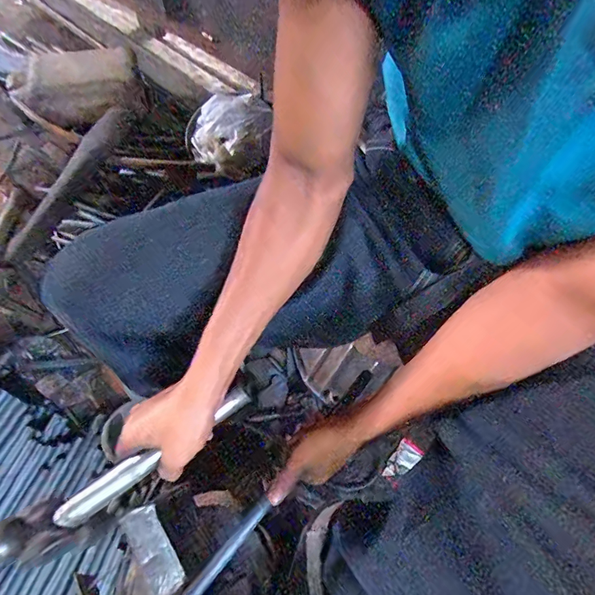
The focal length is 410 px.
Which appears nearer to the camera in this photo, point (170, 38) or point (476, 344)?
point (476, 344)

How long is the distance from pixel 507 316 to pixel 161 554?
1.347ft

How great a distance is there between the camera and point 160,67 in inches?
43.18

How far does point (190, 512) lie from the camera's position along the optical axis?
0.73m

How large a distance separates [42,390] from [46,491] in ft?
0.61

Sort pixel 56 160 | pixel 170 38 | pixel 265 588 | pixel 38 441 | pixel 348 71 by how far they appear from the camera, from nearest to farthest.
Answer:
1. pixel 348 71
2. pixel 265 588
3. pixel 38 441
4. pixel 56 160
5. pixel 170 38

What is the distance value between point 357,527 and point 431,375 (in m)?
0.29

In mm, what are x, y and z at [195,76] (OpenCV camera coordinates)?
(-297, -646, 1198)

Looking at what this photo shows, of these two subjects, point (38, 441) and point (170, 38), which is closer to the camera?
point (38, 441)

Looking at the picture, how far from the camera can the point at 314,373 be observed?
0.82 metres

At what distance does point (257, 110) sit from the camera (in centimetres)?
89.6

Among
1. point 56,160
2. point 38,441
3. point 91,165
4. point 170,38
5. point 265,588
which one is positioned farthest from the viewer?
point 170,38

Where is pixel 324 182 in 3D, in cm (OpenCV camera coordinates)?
(2.4, -10.3, 36.8)

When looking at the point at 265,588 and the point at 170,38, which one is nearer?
the point at 265,588

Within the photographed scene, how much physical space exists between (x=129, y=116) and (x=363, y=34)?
3.075 feet

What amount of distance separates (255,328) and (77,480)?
1.853ft

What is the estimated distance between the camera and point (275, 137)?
14.27 inches

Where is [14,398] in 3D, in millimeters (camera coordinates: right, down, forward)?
(-514, 184, 747)

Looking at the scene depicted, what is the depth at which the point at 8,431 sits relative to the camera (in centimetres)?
72.4

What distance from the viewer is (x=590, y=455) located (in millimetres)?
558

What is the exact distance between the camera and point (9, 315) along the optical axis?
843 millimetres

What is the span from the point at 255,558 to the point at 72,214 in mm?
719

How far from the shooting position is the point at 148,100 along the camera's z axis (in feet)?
3.54
